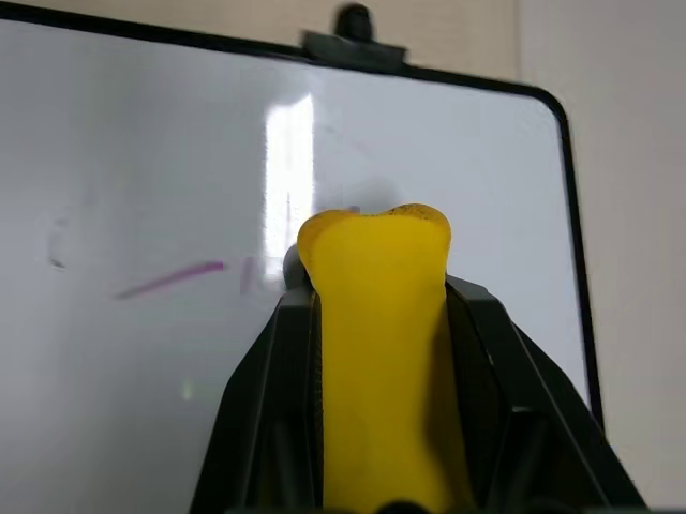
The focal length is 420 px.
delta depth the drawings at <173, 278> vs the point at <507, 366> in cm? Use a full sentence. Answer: The additional distance from the camera to the drawings at <173, 278>, beyond the point at <507, 366>, is 3 cm.
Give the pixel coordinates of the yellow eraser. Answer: <381, 354>
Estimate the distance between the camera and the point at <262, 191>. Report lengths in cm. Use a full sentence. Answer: The range from the camera to the point at <262, 191> is 11 cm.
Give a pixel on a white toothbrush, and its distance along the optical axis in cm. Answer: I don't see the white toothbrush anywhere in the frame.
